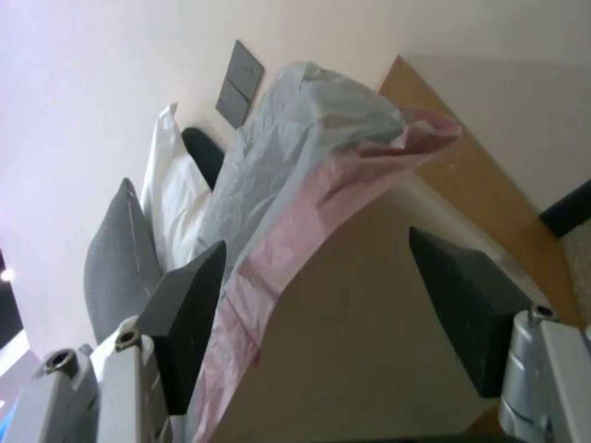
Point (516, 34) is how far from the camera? roughly 520 millimeters
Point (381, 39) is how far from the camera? roughly 613 millimeters
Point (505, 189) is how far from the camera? roughly 584 millimeters
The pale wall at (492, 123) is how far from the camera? roughly 594 millimeters
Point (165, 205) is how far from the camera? roughly 837 millimeters
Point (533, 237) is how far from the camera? roughly 557 millimeters
